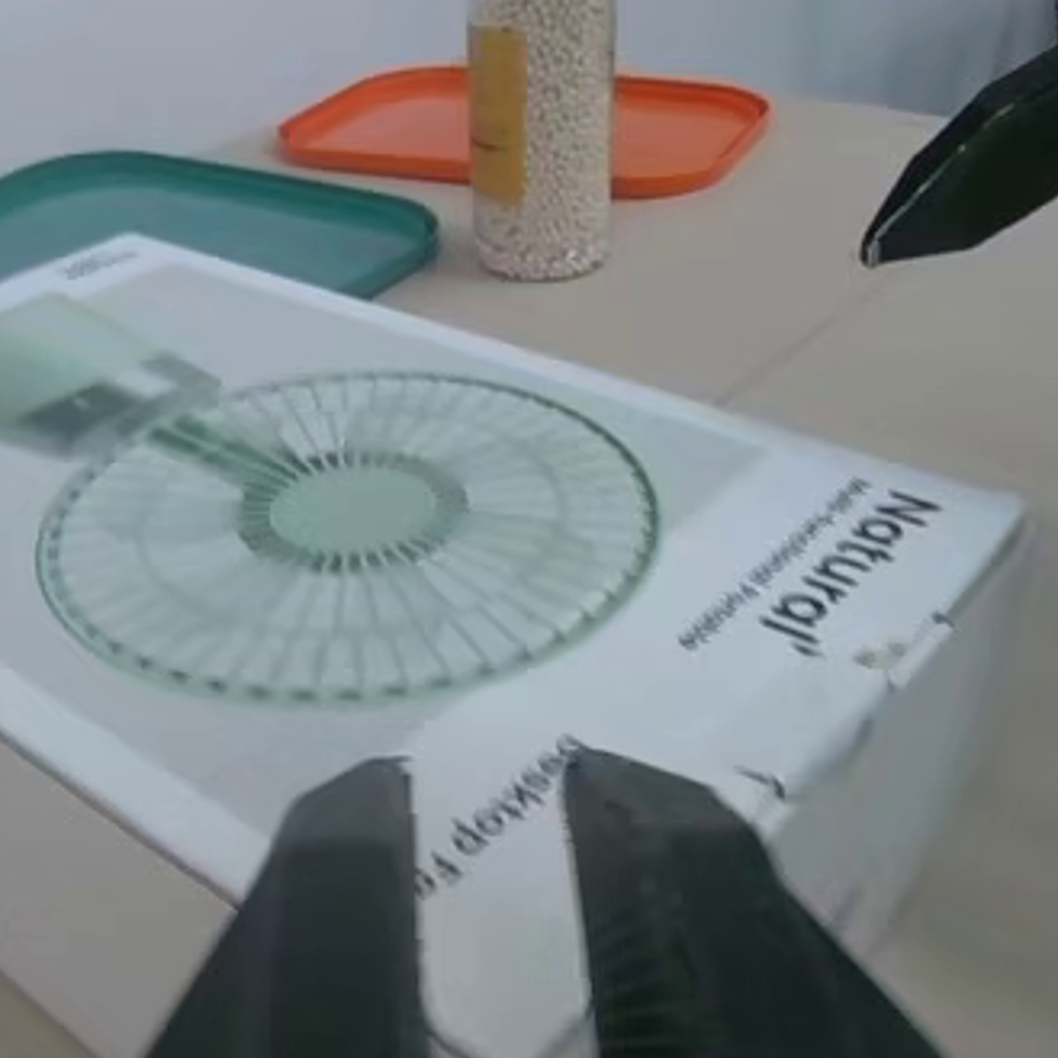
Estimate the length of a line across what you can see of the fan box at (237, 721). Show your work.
Real size ≈ 16.5 cm
Edges: (17, 978), (548, 361)
Size in the image = √((548 - 17)² + (978 - 361)²) = 814 px
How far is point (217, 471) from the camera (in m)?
0.241
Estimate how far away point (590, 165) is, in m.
0.518
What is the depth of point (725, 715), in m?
0.187
